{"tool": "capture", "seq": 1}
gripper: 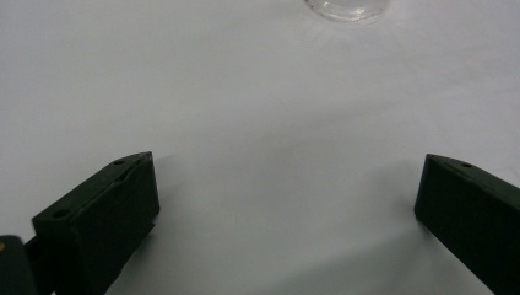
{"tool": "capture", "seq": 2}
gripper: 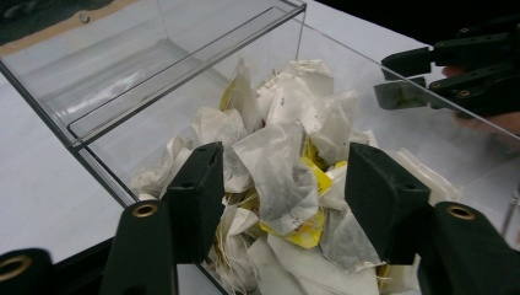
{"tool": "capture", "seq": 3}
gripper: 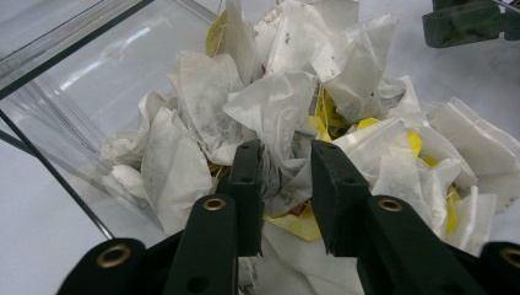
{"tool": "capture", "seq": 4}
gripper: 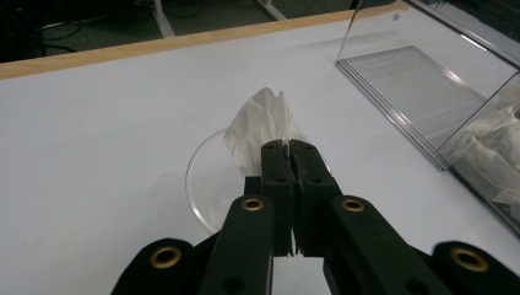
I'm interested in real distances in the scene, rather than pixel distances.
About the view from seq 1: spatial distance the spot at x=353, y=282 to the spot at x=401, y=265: 18 millimeters.
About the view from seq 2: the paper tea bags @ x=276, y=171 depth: 138 millimeters.
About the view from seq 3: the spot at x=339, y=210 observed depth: 70 millimeters.
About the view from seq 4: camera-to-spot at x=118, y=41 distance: 1441 millimeters.
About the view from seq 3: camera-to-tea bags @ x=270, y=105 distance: 91 millimeters.
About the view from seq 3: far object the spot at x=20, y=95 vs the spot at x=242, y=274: The spot at x=20, y=95.
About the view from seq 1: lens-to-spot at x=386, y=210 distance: 99 millimeters.
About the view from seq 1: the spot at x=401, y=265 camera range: 91 millimeters.
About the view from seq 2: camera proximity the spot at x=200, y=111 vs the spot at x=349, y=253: The spot at x=349, y=253.
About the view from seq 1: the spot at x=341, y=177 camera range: 105 millimeters.
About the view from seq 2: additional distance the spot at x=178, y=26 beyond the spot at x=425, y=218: 232 millimeters.
